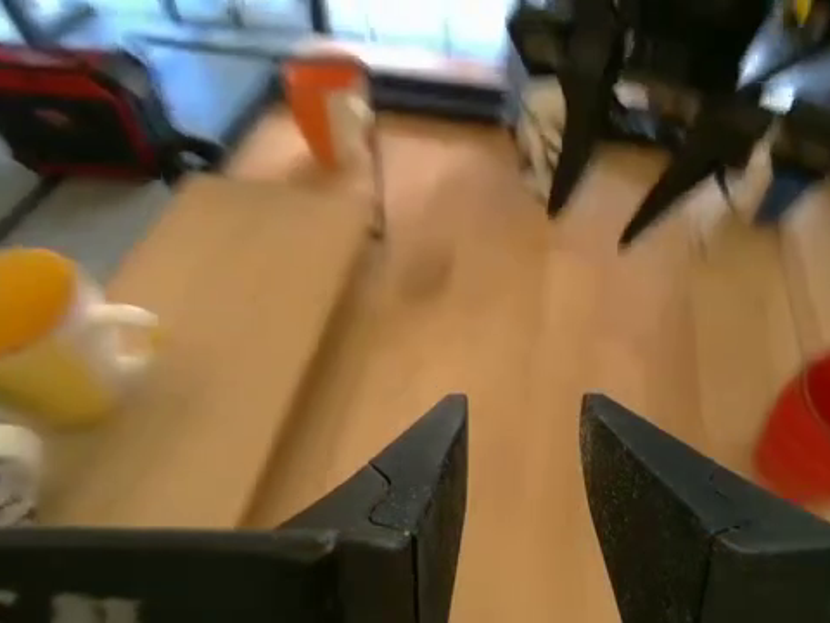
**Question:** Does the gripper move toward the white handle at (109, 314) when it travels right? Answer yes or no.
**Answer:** no

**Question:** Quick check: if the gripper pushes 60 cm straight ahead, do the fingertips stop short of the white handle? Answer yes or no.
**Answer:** no

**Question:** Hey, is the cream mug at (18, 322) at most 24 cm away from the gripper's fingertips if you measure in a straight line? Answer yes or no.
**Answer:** no

